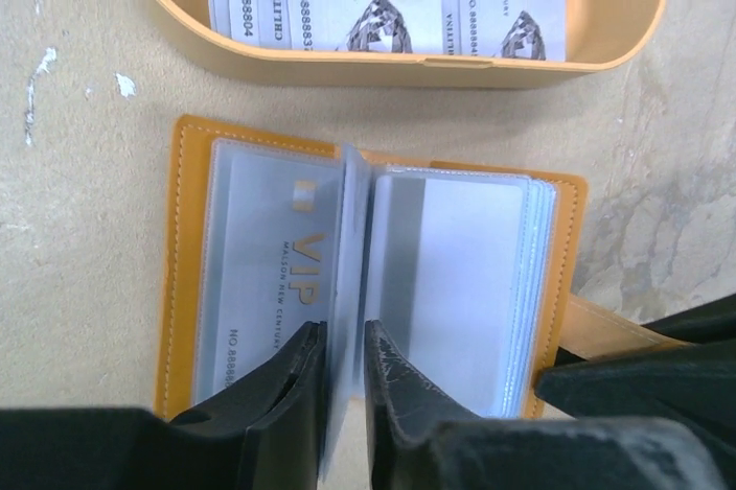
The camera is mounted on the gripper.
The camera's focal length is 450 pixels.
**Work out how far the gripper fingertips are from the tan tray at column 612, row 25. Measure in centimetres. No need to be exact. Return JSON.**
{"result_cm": 17}

